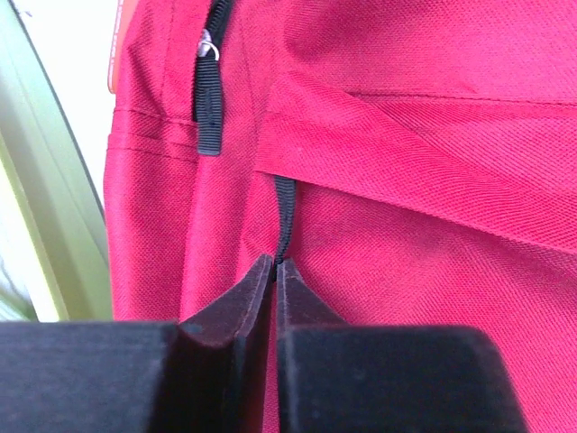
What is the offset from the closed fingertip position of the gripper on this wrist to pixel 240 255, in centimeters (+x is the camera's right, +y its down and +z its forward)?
(-1.5, -0.4, 0.2)

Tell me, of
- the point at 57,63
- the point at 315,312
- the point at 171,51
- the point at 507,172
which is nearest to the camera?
the point at 315,312

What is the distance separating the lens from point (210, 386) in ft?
0.170

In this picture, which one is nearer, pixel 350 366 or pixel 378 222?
pixel 350 366

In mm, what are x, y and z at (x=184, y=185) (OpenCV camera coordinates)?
(-47, -16, 155)

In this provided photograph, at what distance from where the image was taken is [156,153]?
150 mm

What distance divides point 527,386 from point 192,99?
0.557 ft

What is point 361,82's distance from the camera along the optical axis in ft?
0.472

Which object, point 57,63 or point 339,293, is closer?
point 339,293

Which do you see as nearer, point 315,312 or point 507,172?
point 315,312

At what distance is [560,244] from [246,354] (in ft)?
0.317

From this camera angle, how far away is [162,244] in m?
0.150

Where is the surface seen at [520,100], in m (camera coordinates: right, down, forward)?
(0.084, -0.044, 0.128)

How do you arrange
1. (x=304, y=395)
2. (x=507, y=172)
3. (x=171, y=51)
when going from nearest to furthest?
(x=304, y=395)
(x=507, y=172)
(x=171, y=51)

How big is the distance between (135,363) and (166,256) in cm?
12.5

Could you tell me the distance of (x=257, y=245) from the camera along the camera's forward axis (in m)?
0.144

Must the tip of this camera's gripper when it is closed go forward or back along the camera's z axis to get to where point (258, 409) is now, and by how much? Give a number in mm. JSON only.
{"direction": "back", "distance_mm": 50}

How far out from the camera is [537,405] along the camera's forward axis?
0.122 meters

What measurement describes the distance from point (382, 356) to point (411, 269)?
0.355ft

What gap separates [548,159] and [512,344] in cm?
6.5

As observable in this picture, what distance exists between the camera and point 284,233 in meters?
0.137

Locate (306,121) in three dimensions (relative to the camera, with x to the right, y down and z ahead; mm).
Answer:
(6, -38, 133)

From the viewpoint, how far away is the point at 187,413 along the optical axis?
4.6cm

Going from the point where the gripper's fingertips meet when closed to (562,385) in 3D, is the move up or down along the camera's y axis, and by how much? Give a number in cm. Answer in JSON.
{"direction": "down", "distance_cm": 3.8}

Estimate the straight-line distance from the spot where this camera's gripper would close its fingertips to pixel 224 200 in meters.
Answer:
0.035

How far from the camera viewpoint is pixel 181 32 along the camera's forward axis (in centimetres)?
14.5

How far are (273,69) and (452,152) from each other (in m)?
0.081
